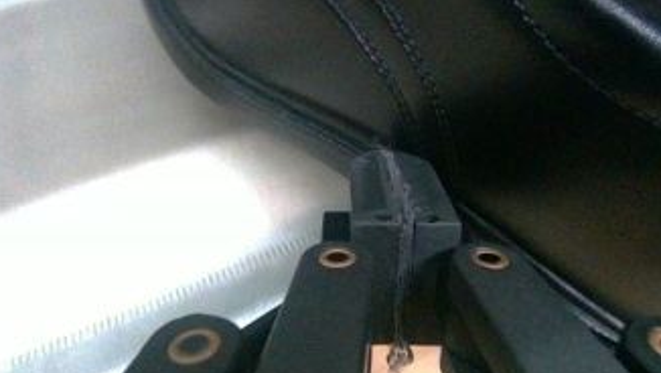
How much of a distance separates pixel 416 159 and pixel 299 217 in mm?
68

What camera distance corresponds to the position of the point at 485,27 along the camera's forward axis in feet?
0.242

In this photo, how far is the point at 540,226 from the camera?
0.089m

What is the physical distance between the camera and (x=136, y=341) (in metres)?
0.142

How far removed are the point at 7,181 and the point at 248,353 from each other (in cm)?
16.7

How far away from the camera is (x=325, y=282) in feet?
0.223

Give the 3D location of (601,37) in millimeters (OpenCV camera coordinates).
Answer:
(40, -22, 63)

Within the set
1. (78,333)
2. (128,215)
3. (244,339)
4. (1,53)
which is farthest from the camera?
(1,53)

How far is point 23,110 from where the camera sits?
0.198 meters

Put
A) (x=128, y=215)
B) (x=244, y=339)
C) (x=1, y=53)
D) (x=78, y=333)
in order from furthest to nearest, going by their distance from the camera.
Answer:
(x=1, y=53)
(x=128, y=215)
(x=78, y=333)
(x=244, y=339)

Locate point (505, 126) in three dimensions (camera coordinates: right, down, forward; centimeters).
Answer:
(3.4, -1.1, 8.2)

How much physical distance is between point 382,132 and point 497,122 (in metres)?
0.034

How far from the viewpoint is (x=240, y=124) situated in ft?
0.609

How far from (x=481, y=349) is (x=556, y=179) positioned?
0.121ft

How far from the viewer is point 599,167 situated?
0.074 meters

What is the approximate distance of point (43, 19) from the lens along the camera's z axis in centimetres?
23.0

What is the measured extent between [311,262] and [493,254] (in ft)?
0.103

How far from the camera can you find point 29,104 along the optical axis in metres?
0.200

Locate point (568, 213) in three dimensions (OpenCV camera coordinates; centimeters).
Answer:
(4.6, 0.5, 8.3)

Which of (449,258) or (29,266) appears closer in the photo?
(449,258)

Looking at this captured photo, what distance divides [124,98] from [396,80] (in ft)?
0.485

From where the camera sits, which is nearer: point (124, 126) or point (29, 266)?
point (29, 266)

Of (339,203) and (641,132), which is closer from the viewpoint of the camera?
(641,132)
